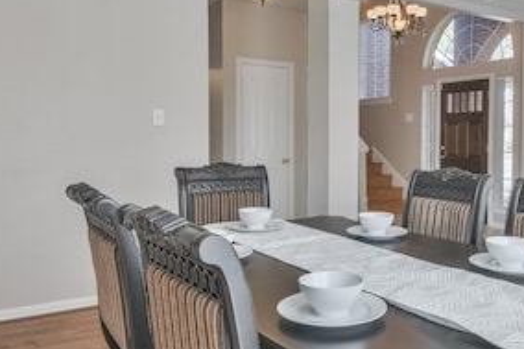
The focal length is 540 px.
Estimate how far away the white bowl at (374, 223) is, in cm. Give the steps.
Endpoints: (359, 220), (394, 220)
True size ≈ 14.4 cm
Size in pixels = 394 - 359 = 35 px
Depth = focal length × true size / size in pixels = 540 × 14.4 / 35 = 222.2 cm
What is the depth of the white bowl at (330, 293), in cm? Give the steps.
Endpoints: (299, 285), (363, 285)
True size ≈ 15.1 cm
Size in pixels = 363 - 299 = 64 px
Depth = focal length × true size / size in pixels = 540 × 15.1 / 64 = 127.4 cm
